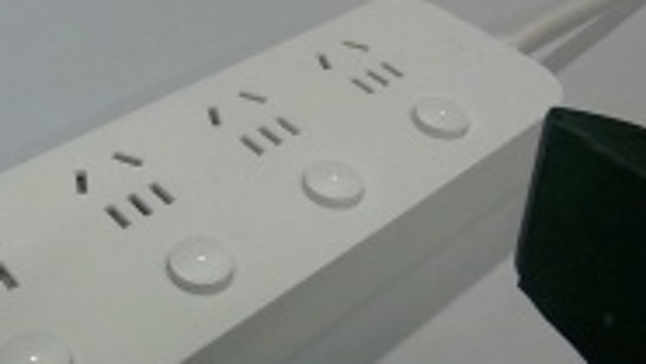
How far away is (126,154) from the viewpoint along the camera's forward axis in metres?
0.183

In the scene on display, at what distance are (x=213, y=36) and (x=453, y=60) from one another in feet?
0.305

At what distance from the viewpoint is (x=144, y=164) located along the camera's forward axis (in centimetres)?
18.1

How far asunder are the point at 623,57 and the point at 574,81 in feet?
0.102

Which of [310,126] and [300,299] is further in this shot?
[310,126]

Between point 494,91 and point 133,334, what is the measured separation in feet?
0.427

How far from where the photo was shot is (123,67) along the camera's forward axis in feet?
0.850

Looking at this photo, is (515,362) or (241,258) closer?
(241,258)

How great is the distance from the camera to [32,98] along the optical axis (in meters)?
0.239

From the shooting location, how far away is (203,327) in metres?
0.153

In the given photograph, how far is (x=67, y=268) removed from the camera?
0.508 feet

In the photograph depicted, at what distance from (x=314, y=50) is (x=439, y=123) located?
0.044 metres

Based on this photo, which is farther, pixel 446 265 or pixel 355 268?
pixel 446 265

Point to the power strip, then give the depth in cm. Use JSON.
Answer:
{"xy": [220, 268], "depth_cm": 16.1}

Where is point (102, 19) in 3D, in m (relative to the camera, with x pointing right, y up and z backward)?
(-0.085, 0.063, -0.280)

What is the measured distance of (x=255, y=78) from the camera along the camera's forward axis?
214 mm

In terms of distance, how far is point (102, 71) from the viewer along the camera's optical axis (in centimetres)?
25.6

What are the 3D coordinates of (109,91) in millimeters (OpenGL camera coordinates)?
(-72, 31, -248)
